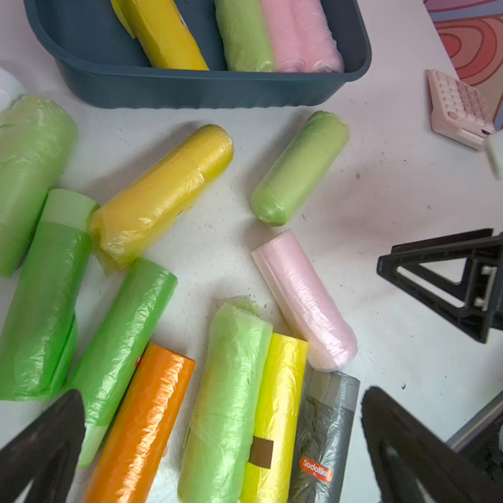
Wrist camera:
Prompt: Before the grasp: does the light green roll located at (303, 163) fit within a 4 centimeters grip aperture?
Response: no

